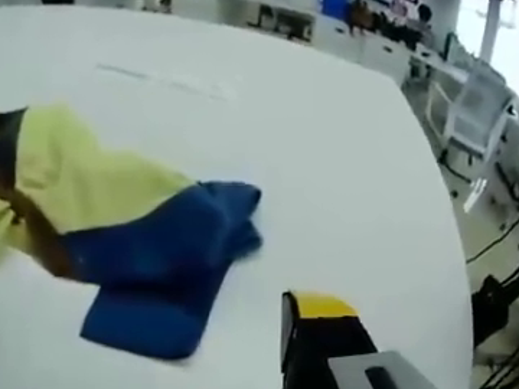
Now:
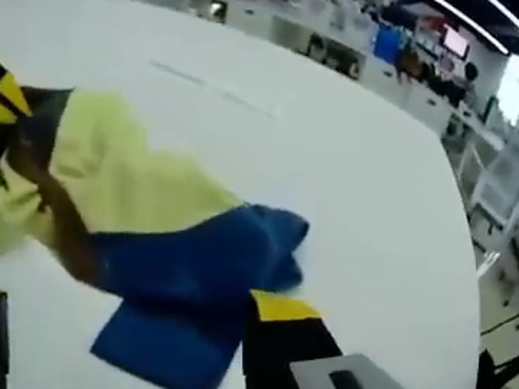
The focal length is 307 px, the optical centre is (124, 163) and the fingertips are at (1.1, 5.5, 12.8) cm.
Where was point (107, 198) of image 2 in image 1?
[70, 201]
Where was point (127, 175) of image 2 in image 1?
[83, 177]
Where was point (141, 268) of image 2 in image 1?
[111, 257]
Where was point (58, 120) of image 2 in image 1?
[16, 140]
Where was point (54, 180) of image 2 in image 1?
[21, 195]
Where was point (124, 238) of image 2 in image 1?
[91, 233]
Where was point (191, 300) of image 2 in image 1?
[158, 277]
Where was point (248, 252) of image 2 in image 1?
[201, 228]
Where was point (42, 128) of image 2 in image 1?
[4, 150]
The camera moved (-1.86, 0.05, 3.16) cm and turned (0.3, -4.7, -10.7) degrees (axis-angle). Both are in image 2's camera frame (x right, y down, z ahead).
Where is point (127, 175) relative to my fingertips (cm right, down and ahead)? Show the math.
Same point in image 1: (83, 177)
Lens distortion: small
Corrected for the turn = (83, 177) rotated by (-0.3, 4.7, 10.7) degrees = (106, 173)
Shift in x = 106 - 127 = -21 px
Pixels from centre = 106 - 124 = -18 px
Depth = (focal length * move right - pixels from centre * move ahead) / shift = (307 * (-1.86) - (-18) * 3.16) / (-21) = (-571.02 - (-56.88)) / (-21) = -514.14 / (-21) = 24.5 cm
Right of the camera = (x - centre x) * depth / focal length = (127 - 124) * 24.5 / 307 = 0.2 cm
Down from the camera = (y - centre y) * depth / focal length = (175 - 163) * 24.5 / 307 = 1.0 cm
From the fingertips = (right, down, depth) - fingertips = (0.2, 1.0, 24.5) - (1.1, 5.5, 12.8) = (-0.9, -4.5, 11.7) cm
Is that point where the fingertips would close? no
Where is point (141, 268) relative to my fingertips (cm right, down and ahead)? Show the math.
Same point in image 1: (111, 257)
Lens distortion: too large to triangulate
Estimated depth: about 21.5 cm
Right of the camera: about 1.3 cm
Down from the camera: about 7.7 cm
From the fingertips = (right, down, depth) - fingertips = (1.3, 7.7, 21.5) - (1.1, 5.5, 12.8) = (0.2, 2.2, 8.7) cm
Is that point where the fingertips would close? no
